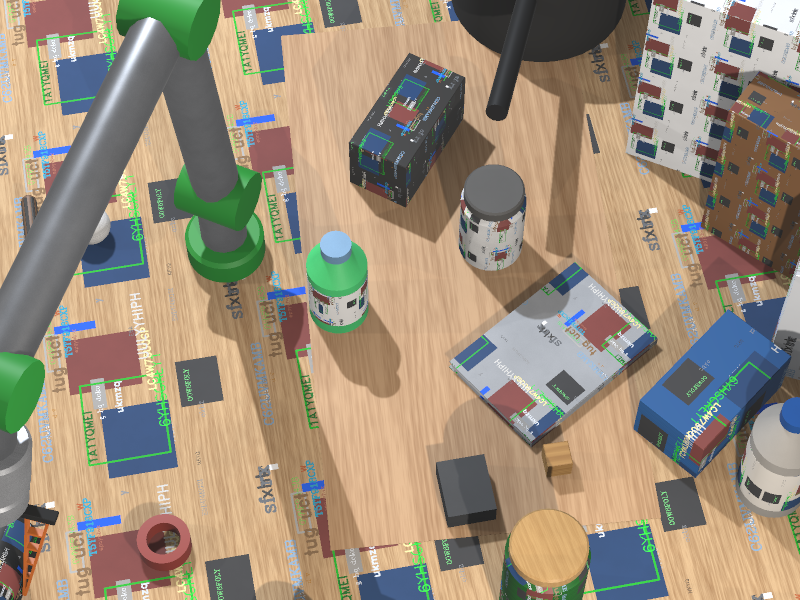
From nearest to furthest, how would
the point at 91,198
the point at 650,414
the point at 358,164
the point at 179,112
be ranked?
the point at 91,198
the point at 179,112
the point at 650,414
the point at 358,164

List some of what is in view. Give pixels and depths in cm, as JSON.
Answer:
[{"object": "jar", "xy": [492, 217], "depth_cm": 195.6}, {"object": "bottle", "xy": [337, 283], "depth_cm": 193.2}]

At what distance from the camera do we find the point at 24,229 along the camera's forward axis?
205.7cm

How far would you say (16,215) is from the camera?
2078mm

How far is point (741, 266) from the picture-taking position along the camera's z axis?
204.9 centimetres

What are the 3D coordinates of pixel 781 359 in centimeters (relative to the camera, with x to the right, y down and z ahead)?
(36.4, 5.7, 192.3)

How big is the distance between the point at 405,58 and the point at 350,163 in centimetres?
12.5

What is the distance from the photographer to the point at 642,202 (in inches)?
82.16

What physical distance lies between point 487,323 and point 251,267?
24.4cm

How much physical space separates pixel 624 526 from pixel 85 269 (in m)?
0.60

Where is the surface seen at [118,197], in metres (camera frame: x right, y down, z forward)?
(-0.292, -0.106, 2.089)

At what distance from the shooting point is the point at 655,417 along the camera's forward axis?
1903 mm

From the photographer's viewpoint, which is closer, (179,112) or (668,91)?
(179,112)

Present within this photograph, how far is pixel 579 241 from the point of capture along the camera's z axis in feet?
6.77

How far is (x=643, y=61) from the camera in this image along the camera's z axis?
1977mm

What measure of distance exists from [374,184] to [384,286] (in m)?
0.11

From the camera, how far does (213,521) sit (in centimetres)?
190.8

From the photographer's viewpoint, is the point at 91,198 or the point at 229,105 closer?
the point at 91,198
